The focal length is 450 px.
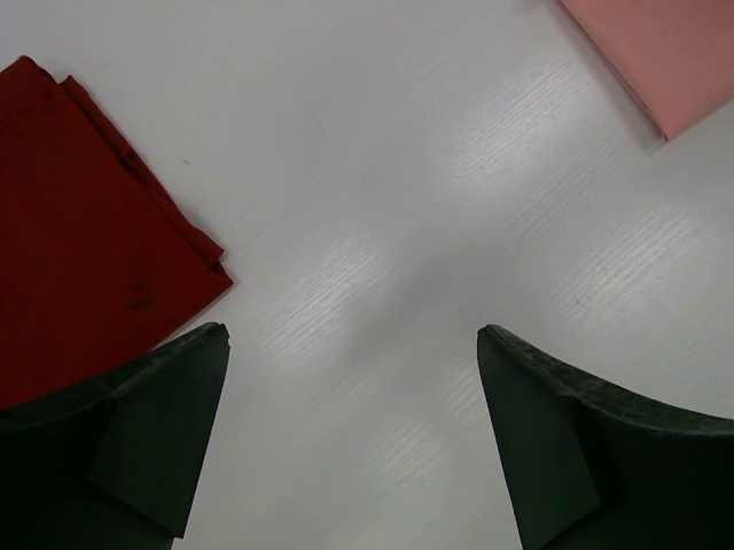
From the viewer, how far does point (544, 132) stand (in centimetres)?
31.5

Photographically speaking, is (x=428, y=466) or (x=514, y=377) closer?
(x=514, y=377)

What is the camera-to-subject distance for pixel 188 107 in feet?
1.084

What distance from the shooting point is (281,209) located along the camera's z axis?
32.6cm

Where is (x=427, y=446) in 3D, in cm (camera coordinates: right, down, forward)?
(4.1, 11.8, 31.9)

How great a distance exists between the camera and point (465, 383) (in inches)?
12.50

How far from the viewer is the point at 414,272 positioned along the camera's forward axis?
320 mm

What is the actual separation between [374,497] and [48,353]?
249 millimetres

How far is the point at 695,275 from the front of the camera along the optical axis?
0.308 m

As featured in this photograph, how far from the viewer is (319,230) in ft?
1.064

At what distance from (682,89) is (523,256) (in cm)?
15.7

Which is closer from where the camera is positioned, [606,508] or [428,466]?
[606,508]

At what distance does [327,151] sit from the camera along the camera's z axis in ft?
1.064

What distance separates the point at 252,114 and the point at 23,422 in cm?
29.7

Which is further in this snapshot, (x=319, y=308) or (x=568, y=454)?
(x=319, y=308)

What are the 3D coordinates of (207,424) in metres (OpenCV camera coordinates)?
(-0.048, 0.042, 0.132)

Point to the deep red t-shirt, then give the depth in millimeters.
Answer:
[80,229], 305 millimeters

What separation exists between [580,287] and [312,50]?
256mm
